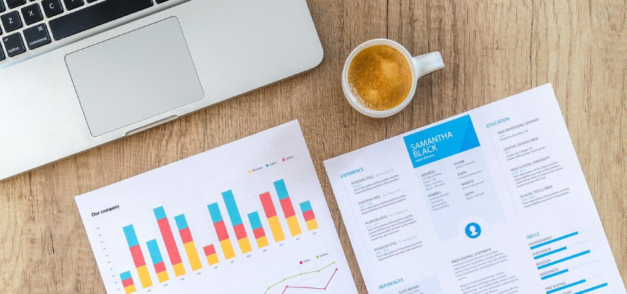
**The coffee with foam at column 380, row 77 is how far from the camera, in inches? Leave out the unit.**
21.9

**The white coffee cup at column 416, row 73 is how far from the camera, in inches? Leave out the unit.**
21.4

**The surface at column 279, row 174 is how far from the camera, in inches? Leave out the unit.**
22.8

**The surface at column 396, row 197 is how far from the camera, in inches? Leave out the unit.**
22.7

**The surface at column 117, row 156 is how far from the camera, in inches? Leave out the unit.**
22.9

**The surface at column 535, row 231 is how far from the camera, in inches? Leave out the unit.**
22.6

